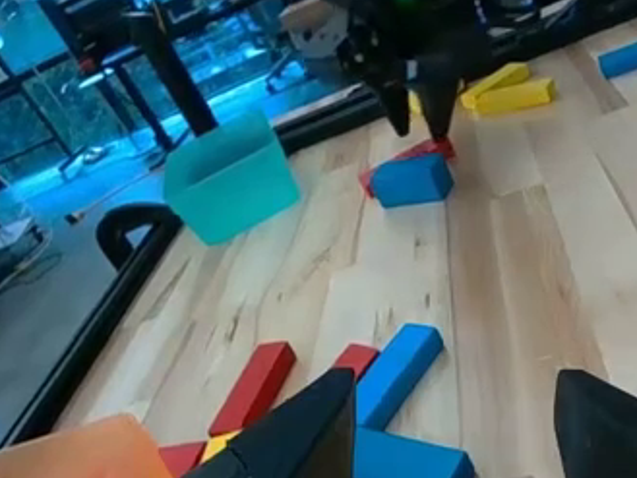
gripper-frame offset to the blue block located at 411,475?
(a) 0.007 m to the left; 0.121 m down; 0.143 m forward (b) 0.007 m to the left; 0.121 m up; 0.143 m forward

(a)

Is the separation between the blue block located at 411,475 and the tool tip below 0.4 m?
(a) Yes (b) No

(a)

